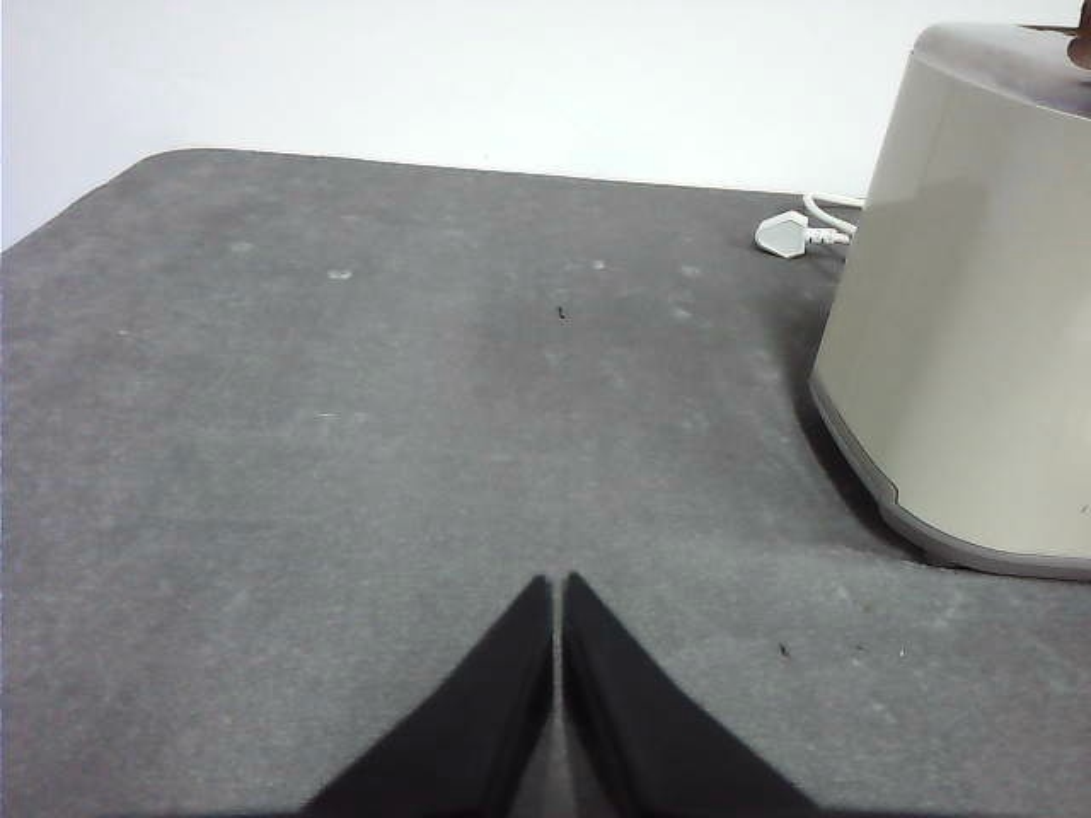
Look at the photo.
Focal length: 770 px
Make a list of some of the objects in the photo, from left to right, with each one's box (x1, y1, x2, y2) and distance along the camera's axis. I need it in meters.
1. white power plug: [755, 210, 851, 259], 0.590 m
2. beige rounded appliance: [811, 26, 1091, 579], 0.274 m

